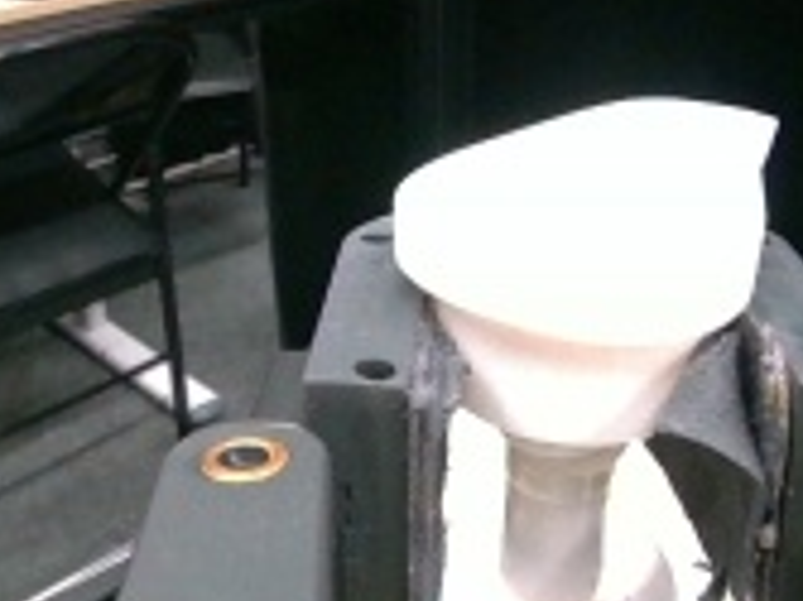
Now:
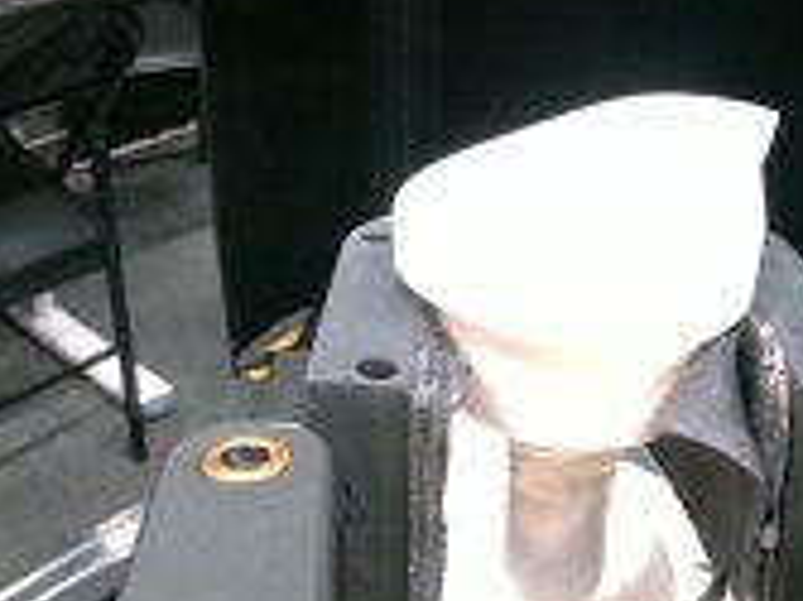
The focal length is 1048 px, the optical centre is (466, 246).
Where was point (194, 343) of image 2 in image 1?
[239, 354]
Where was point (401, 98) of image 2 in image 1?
[436, 118]
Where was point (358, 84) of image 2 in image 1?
[395, 105]
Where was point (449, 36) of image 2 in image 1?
[481, 59]
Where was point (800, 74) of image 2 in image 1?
out of view
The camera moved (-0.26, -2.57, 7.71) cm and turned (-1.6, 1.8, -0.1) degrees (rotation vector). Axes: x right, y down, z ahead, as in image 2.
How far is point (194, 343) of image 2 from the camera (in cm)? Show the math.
Same point in image 1: (239, 354)
Lens distortion: small
Without the rotation = (239, 354) rotated by (1.6, -1.8, 0.1) degrees = (205, 325)
Parallax in y = 325 − 343 = -18 px
Pixels from centre = 325 − 246 = 79 px
Depth = (focal length × move down − pixels from centre × move ahead) / parallax = (1048 × (-2.57) − 79 × 7.71) / (-18) = (-2693.36 − 609.09) / (-18) = -3302.45 / (-18) = 183.5 cm
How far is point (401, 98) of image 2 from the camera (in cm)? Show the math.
Same point in image 1: (436, 118)
Lens distortion: small
Without the rotation = (436, 118) rotated by (1.6, -1.8, 0.1) degrees = (403, 88)
Parallax in y = 88 − 98 = -10 px
Pixels from centre = 88 − 246 = -158 px
Depth = (focal length × move down − pixels from centre × move ahead) / parallax = (1048 × (-2.57) − (-158) × 7.71) / (-10) = (-2693.36 − (-1218.18)) / (-10) = -1475.18 / (-10) = 147.5 cm
